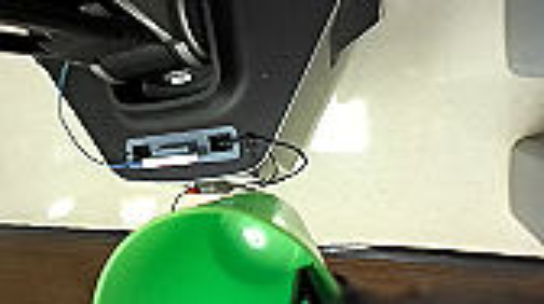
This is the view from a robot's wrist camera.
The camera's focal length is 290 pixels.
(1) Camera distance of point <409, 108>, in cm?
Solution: 68.2
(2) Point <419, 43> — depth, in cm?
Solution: 64.9
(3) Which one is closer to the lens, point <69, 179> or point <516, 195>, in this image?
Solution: point <516, 195>
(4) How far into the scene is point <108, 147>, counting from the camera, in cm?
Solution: 54.1
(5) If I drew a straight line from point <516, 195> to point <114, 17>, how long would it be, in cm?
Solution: 80.2
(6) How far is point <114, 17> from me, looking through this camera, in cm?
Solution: 33.2
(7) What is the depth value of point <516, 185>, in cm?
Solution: 62.4
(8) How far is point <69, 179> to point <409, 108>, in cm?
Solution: 113.3
